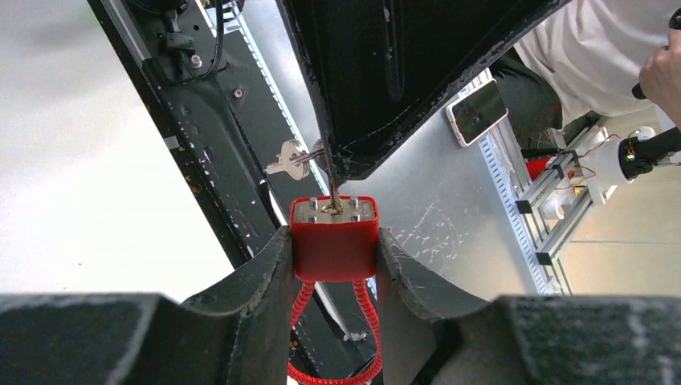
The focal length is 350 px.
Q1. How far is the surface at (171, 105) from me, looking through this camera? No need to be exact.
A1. 364 millimeters

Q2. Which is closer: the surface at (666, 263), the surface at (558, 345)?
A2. the surface at (558, 345)

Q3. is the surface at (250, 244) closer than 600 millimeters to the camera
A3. yes

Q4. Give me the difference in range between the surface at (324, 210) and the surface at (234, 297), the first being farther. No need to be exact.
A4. 54 millimeters

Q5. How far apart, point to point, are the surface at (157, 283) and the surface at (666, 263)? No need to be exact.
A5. 1701 millimeters

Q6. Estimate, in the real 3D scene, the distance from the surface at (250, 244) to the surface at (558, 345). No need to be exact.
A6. 388 millimeters

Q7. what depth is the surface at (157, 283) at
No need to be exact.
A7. 345 millimeters

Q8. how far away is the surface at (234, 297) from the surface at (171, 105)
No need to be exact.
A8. 348 millimeters

